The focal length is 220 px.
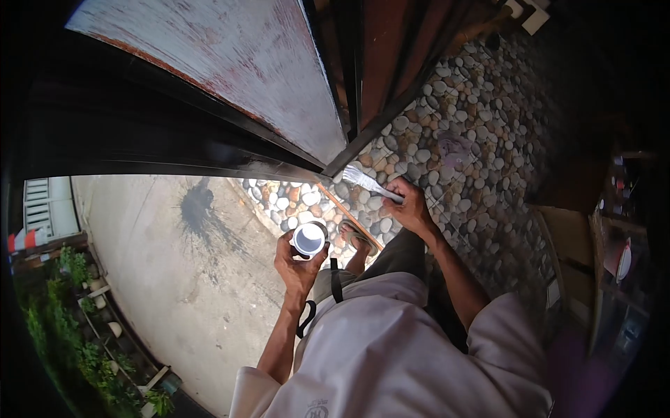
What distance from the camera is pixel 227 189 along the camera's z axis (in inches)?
56.83

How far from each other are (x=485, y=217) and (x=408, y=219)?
1110 mm

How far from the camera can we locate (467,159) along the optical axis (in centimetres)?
110.2

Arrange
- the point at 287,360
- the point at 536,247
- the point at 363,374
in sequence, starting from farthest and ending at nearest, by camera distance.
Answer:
1. the point at 536,247
2. the point at 287,360
3. the point at 363,374

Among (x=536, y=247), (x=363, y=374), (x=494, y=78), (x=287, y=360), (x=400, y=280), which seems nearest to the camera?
(x=363, y=374)

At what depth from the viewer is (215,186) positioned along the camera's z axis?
1.447 m

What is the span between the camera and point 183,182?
146.5cm

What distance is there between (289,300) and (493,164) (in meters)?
1.383

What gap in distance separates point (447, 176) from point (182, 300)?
2475 mm

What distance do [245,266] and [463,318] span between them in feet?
4.879

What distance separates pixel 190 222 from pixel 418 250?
172.5 centimetres

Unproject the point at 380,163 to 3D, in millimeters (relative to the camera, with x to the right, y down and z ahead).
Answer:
(251, -288, 1181)

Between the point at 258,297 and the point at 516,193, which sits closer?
the point at 516,193

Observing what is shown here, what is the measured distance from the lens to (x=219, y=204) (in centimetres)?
145.4

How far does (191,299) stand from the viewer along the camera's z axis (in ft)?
5.200

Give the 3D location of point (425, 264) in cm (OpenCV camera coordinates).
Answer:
(24.4, 13.8, 54.5)

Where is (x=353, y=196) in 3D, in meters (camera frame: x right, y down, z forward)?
(0.095, -0.100, 1.225)

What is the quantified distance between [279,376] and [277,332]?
97mm

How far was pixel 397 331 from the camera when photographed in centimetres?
29.7

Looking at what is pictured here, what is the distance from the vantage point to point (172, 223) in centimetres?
153.3

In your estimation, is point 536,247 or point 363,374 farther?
point 536,247

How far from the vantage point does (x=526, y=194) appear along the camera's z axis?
1.061m
